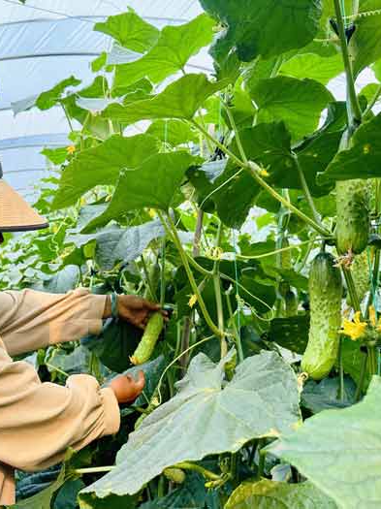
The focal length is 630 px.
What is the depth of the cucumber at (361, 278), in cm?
83.5
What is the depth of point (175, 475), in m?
0.960
